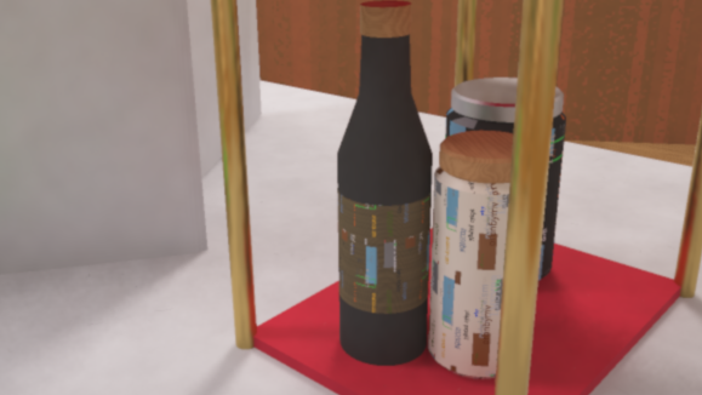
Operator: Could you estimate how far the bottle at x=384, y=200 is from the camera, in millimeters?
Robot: 451 millimeters from the camera.
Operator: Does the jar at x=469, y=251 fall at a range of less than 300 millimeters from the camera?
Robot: no
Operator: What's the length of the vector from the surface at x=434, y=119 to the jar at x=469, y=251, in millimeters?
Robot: Close to 614 millimeters.
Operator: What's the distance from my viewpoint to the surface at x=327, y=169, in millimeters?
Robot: Close to 864 millimeters.
